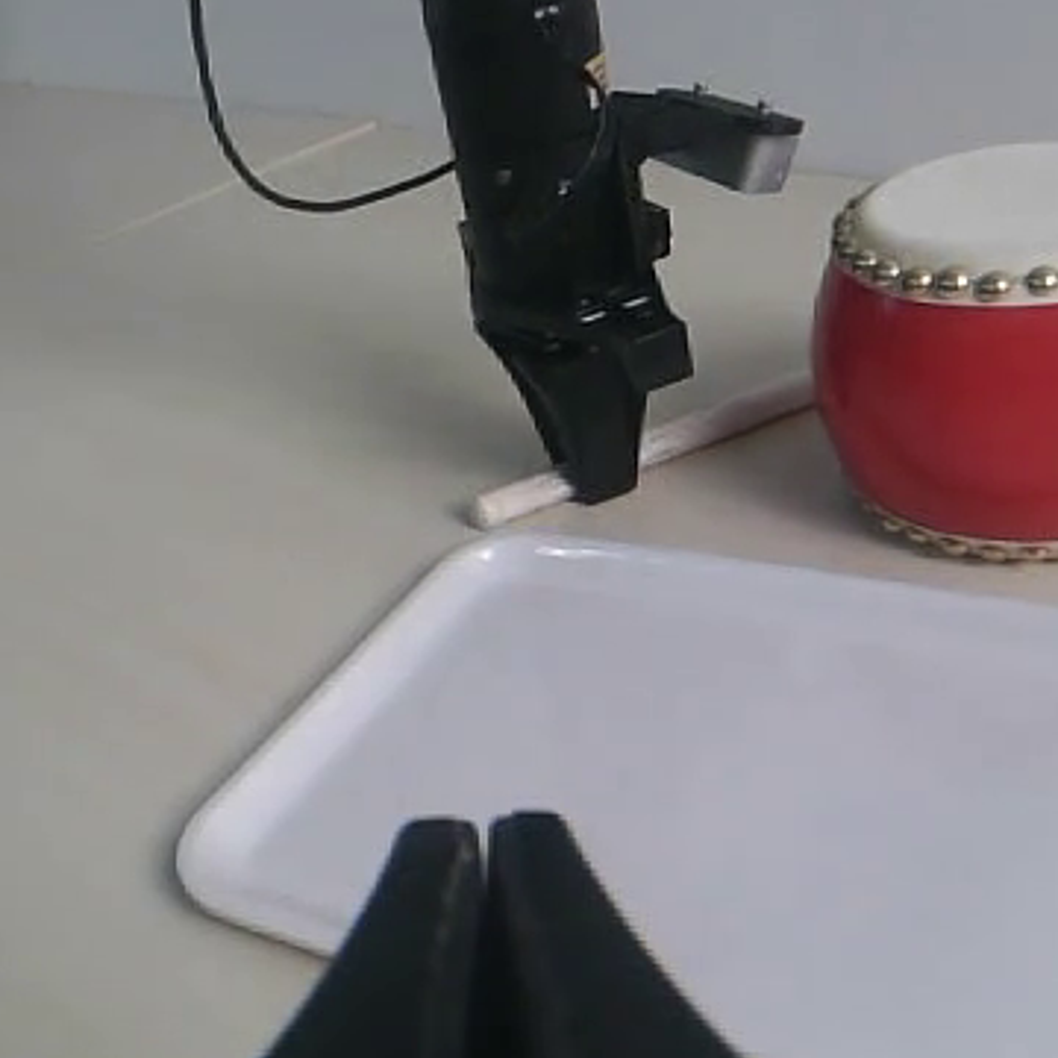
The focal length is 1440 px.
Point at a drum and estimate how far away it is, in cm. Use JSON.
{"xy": [1041, 321], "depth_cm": 42.7}
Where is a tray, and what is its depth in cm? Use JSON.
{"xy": [924, 836], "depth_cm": 38.1}
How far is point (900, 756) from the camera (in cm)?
40.9
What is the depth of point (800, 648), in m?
0.457
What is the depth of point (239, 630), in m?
0.524
